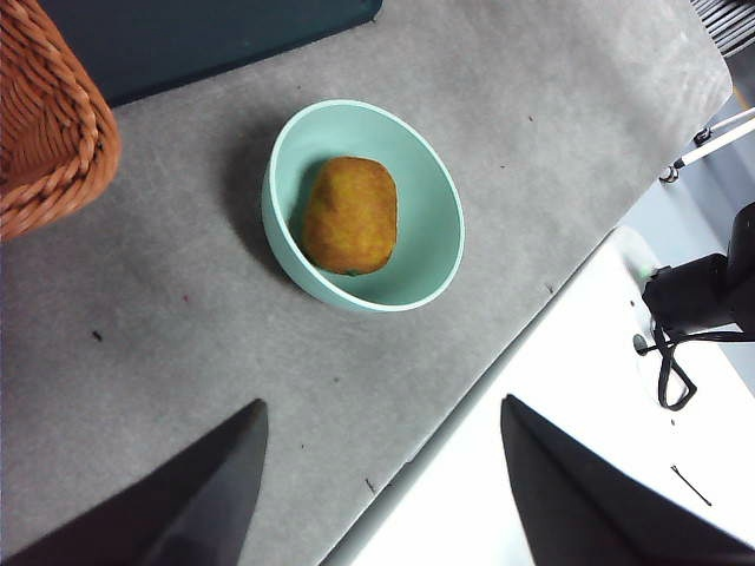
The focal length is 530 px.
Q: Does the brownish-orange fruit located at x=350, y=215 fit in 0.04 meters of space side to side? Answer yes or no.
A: no
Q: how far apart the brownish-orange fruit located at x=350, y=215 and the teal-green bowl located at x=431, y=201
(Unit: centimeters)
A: Roughly 6.6 centimeters in a straight line.
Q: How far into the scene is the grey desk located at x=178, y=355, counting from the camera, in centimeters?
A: I'd estimate 26.2 centimeters.
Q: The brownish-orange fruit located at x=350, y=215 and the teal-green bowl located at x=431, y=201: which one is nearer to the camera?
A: The brownish-orange fruit sits closer.
